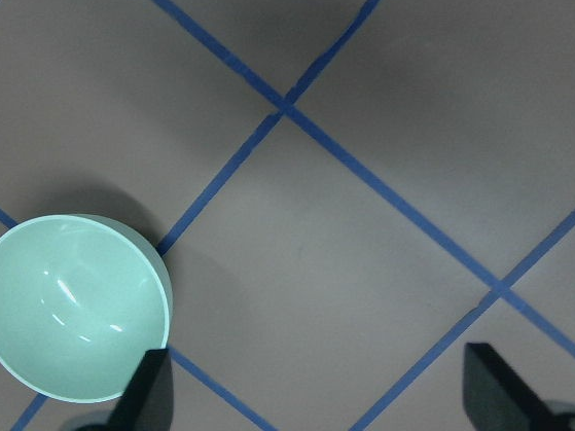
The left-right offset of the green bowl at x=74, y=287 with respect to the end effector is 18.7cm left.
Looking down the gripper's axis, the fingertips are behind the green bowl by 23.9cm.
